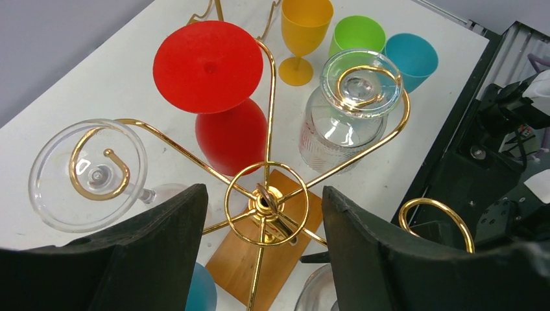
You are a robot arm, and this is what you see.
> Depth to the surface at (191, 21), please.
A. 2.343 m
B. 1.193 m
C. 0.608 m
C.
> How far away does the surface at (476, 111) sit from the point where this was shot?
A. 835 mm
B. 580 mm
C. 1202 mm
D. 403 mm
B.
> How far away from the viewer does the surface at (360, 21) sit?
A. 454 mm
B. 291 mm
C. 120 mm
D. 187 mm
A.
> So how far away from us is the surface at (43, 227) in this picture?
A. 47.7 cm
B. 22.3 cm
A.
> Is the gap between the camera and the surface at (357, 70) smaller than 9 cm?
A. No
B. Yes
A.
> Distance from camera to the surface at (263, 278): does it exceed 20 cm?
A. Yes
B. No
A.
